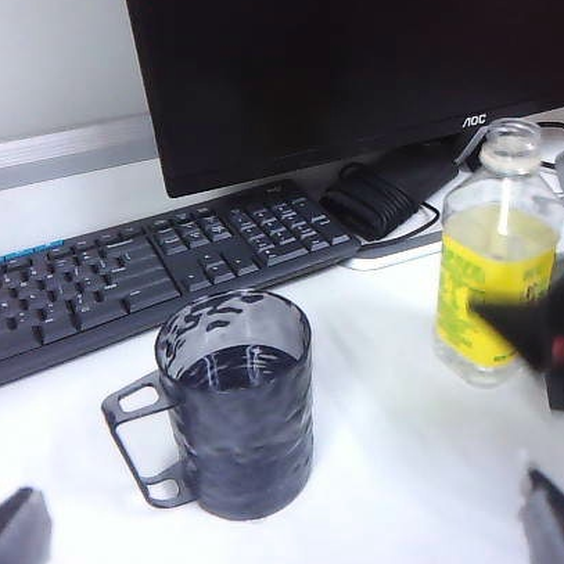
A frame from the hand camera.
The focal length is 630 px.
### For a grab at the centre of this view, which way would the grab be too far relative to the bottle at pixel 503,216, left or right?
Left.

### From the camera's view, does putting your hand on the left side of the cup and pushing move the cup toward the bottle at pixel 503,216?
Yes.

